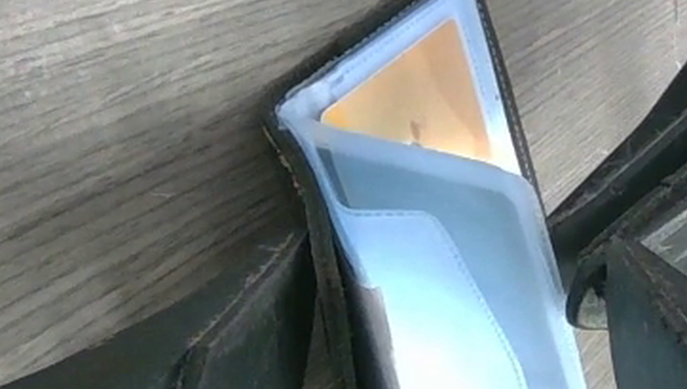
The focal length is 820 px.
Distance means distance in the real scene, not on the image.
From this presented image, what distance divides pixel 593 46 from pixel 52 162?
0.207 m

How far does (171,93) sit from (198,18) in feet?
0.054

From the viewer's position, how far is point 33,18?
5.88 inches

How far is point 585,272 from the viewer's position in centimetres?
14.8

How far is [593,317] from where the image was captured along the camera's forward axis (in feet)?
0.495

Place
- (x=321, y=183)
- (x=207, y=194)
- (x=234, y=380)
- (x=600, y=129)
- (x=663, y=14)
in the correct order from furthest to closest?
(x=663, y=14)
(x=600, y=129)
(x=207, y=194)
(x=321, y=183)
(x=234, y=380)

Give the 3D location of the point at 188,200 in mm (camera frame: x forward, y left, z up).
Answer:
(178, 31, -1)

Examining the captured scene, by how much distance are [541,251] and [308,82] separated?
0.074 meters

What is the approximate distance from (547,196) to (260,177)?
0.131 m

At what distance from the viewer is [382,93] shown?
8.21 inches

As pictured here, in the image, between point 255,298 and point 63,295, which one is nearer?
point 255,298

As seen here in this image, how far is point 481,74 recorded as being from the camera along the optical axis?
0.782 ft

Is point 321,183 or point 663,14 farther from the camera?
point 663,14

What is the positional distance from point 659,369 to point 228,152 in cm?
10.9

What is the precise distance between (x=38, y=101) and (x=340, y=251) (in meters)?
0.059

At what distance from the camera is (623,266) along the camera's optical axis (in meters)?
0.125

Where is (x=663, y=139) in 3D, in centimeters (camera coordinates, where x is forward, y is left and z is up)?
(16.2, -6.6, 1.1)

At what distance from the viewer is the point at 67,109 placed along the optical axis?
0.513 feet

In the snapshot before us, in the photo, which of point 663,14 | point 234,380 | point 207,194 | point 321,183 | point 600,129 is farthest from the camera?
point 663,14

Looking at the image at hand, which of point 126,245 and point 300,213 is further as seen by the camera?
point 300,213

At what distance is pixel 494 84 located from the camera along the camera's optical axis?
245 millimetres

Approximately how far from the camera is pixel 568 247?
158mm

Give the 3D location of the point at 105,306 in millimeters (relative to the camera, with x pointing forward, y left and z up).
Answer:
(169, 45, -21)
